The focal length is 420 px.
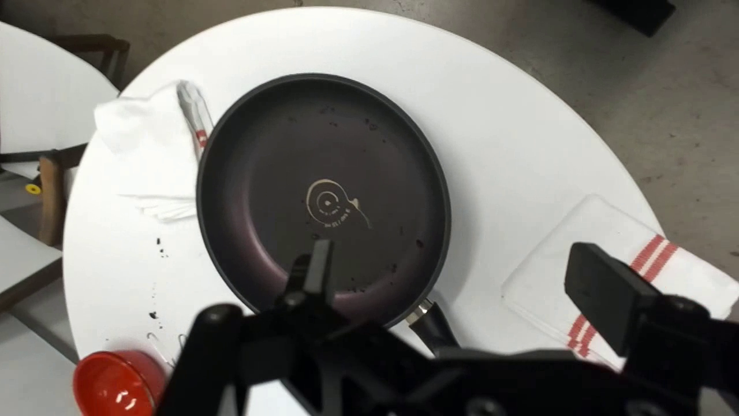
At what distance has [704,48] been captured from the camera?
1.024 m

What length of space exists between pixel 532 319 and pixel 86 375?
68.8 cm

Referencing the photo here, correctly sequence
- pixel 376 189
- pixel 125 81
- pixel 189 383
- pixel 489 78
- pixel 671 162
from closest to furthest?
pixel 189 383 < pixel 489 78 < pixel 376 189 < pixel 671 162 < pixel 125 81

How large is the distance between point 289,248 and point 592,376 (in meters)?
0.505

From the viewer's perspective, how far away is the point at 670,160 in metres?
1.118

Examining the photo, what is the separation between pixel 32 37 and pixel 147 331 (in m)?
0.870

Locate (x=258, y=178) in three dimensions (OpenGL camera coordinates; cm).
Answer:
(-14.7, 3.8, -56.2)

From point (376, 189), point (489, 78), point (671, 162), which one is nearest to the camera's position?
point (489, 78)

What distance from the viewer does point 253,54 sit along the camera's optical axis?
533 mm

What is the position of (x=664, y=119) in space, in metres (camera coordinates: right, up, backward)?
(0.761, 0.228, -1.093)

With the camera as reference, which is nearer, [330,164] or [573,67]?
[330,164]

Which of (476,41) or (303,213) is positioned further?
(476,41)

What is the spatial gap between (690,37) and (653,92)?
14.1cm

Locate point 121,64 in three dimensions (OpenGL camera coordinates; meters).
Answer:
(-0.892, 0.516, -1.527)

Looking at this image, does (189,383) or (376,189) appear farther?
(376,189)

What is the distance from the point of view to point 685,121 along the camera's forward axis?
1081 mm

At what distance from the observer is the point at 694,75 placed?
1.045 m

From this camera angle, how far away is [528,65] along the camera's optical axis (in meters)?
1.151

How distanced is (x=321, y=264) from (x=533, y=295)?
0.399 metres

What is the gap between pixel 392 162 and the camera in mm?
504

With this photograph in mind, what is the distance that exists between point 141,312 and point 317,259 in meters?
0.680

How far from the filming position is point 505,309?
1.647 feet

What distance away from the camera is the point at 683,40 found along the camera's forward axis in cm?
103.2
